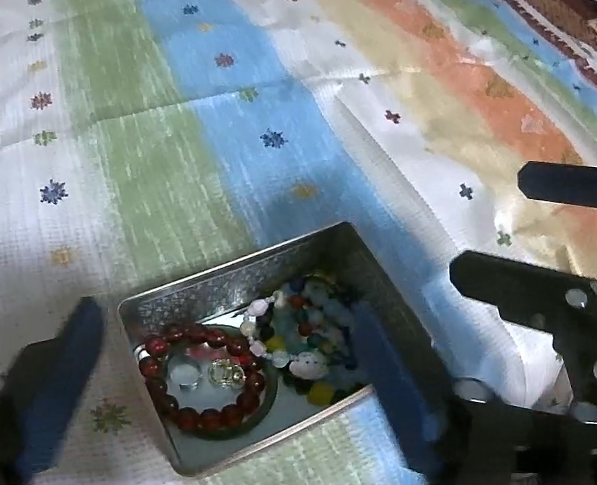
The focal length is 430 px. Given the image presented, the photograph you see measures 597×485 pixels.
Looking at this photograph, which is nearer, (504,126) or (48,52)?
(48,52)

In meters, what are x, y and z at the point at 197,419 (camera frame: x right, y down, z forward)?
(-0.053, 0.101, 0.222)

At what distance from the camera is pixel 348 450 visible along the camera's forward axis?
241 mm

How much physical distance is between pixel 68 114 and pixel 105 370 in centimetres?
23.4

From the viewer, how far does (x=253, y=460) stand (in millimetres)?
226

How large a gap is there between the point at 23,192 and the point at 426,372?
313 mm

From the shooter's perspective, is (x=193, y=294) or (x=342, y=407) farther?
(x=193, y=294)

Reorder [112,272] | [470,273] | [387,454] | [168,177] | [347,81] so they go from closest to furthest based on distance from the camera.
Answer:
1. [470,273]
2. [387,454]
3. [112,272]
4. [168,177]
5. [347,81]

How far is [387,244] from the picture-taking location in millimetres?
327

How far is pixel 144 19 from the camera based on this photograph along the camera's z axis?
426 mm

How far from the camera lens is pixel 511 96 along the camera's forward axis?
19.44 inches

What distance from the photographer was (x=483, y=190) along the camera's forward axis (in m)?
0.378

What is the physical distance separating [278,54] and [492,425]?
43.2 cm

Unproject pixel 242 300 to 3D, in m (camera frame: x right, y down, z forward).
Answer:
(-0.034, 0.037, 0.265)

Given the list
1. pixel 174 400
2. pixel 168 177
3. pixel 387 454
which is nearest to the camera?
pixel 174 400

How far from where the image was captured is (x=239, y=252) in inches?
11.93

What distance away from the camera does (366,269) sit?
0.247m

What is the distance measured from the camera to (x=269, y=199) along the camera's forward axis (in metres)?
0.332

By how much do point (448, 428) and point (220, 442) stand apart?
189 millimetres

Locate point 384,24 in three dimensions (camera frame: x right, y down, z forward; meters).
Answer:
(0.126, -0.288, 0.521)

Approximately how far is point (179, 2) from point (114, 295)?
389mm

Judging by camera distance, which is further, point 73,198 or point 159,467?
point 73,198

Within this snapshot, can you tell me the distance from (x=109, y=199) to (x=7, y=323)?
12.2 centimetres
